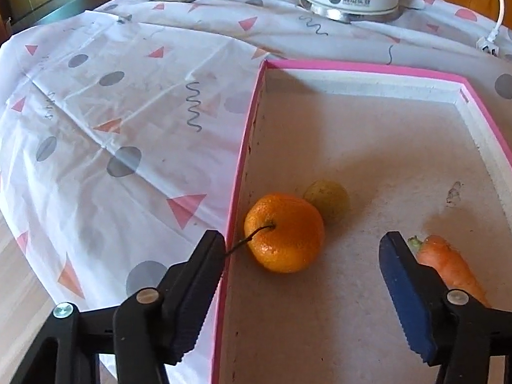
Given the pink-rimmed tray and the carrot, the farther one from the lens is the carrot.
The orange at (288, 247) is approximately 3.9 centimeters in width.
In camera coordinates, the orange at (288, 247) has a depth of 13.7 centimeters.
